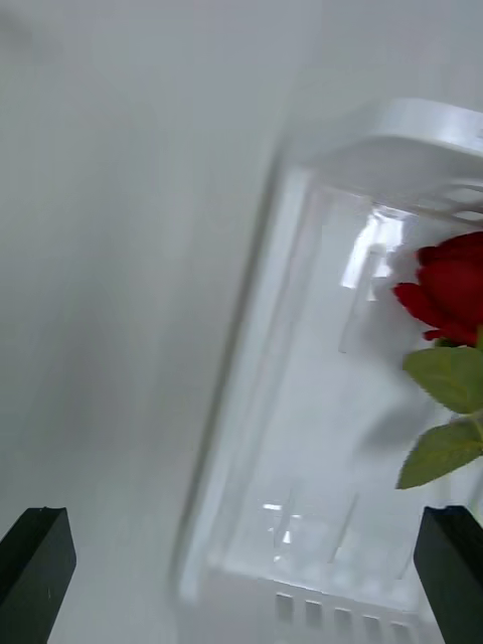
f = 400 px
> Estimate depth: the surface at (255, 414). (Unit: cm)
30.0
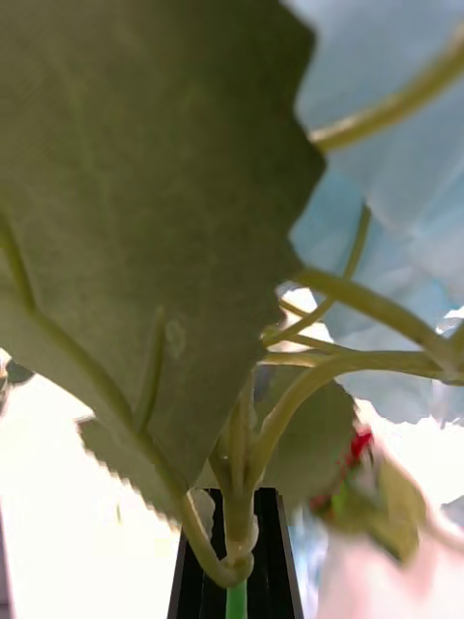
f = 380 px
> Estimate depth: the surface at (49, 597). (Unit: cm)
46.8
